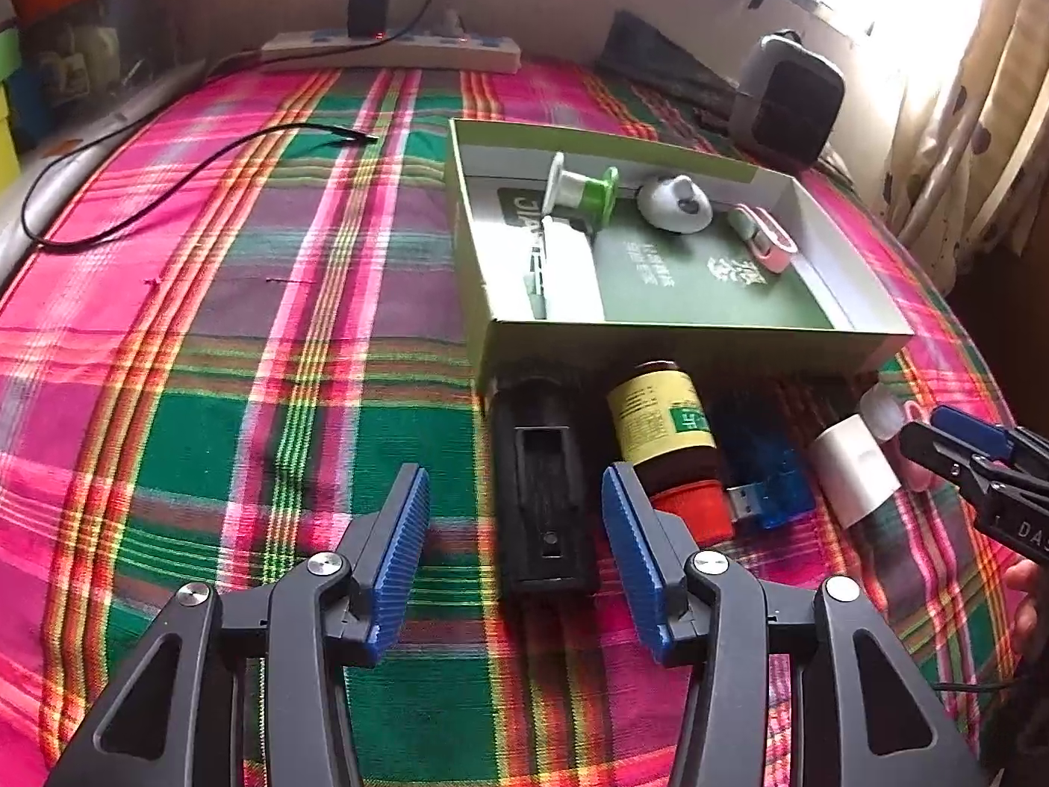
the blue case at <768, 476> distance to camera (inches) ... 5.5
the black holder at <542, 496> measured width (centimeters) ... 2.4
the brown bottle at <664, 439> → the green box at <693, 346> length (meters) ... 0.042
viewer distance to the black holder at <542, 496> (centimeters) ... 11.3
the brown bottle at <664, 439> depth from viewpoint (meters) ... 0.120
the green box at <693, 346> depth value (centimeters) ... 14.7
